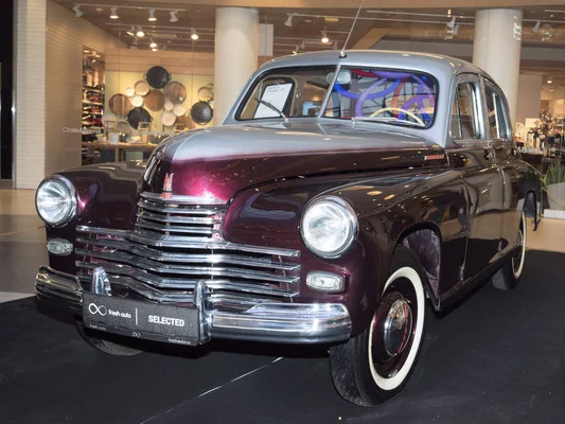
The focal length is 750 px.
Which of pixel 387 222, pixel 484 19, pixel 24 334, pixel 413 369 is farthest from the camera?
pixel 484 19

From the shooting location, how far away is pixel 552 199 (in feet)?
38.9

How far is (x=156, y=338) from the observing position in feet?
10.2

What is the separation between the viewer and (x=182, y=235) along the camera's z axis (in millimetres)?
3209

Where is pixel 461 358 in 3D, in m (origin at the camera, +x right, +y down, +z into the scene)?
(1.00, 0.82, 4.18)

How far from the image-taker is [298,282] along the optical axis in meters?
3.04

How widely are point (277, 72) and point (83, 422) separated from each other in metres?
2.63

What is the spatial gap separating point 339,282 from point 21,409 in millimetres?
1516

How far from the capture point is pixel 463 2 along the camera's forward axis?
1172cm

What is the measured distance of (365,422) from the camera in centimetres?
324

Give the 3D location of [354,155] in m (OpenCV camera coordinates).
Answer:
(0.35, -0.27, 3.64)

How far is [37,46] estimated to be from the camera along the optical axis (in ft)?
42.3

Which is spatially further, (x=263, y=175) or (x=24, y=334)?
(x=24, y=334)

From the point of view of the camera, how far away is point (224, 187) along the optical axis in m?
3.22

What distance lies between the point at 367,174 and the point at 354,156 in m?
0.11

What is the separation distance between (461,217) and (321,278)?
131 centimetres

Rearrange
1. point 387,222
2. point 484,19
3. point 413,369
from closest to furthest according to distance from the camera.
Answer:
point 387,222, point 413,369, point 484,19

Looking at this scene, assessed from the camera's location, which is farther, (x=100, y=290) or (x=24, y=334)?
(x=24, y=334)

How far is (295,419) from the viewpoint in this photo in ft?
10.7

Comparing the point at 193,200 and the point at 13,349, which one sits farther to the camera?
the point at 13,349

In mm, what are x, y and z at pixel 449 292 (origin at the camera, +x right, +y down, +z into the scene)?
(885, 423, 3974)

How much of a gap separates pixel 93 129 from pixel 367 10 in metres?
5.60

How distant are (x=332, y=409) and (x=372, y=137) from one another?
1.41m
